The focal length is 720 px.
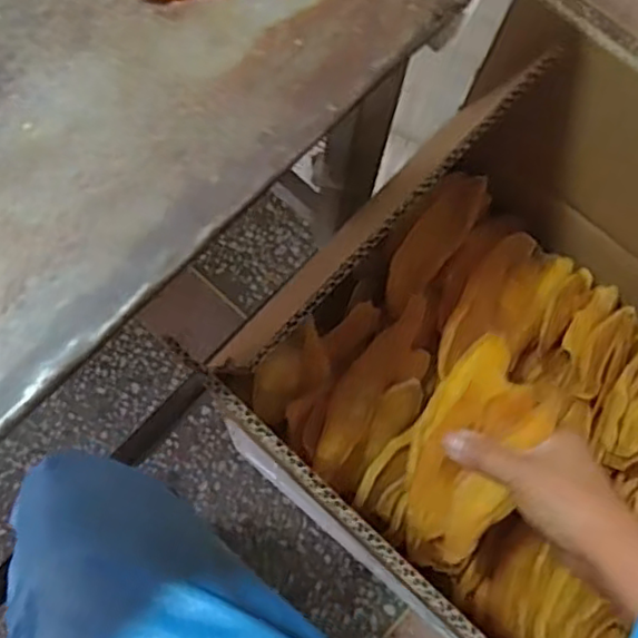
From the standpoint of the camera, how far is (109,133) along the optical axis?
0.33 meters

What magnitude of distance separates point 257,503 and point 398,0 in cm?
78.2

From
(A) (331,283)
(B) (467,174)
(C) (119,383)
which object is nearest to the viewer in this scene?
(A) (331,283)

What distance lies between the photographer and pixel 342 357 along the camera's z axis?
57.8 cm

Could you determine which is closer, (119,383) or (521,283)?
(521,283)

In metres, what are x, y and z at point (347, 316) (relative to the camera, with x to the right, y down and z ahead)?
(0.023, -0.002, 0.609)

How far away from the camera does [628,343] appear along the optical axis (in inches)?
24.47

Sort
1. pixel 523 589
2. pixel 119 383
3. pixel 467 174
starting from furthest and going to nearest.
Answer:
pixel 119 383 > pixel 467 174 > pixel 523 589

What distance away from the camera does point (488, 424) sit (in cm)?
47.8

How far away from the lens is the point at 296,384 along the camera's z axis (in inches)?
22.30

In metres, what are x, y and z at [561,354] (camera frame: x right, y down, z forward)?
(0.202, 0.030, 0.624)

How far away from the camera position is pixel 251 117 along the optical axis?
1.100 feet

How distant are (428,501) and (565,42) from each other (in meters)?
0.32

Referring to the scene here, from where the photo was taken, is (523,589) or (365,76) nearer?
(365,76)

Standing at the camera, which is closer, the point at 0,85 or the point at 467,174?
the point at 0,85

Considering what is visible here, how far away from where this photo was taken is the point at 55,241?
1.033ft

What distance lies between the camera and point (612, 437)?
1.903 ft

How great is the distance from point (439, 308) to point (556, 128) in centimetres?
16.3

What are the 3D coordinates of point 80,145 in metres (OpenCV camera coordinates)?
(-0.111, -0.081, 0.331)

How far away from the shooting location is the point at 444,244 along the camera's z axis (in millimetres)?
631

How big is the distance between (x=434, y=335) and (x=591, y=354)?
0.417 feet

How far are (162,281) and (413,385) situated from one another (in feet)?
1.07

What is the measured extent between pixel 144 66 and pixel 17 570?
414 mm
